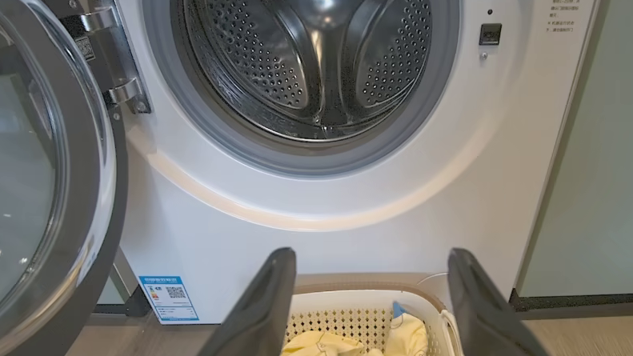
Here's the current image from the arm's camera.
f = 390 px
Compute the depth of the white washing machine at (358,206) in camera coordinates. Answer in centimeters. Round it. Don't use digits. Answer: Fifty-five centimetres.
Compute the depth of the surface at (316,119) in camera coordinates. Answer in centimeters. Round it. Don't use digits. Answer: Fifty centimetres.
Compute the depth of the surface at (96,222) in camera coordinates. Answer in centimeters. Round it. Don't use digits. Answer: Thirty-five centimetres.
Compute the depth of the surface at (449,341) in camera coordinates. Answer in centimeters. Round it. Don't use digits. Answer: Forty-eight centimetres.
Compute the depth of the surface at (605,126) in camera coordinates. Answer in centimeters. Round it. Don't use digits. Answer: Forty-three centimetres.
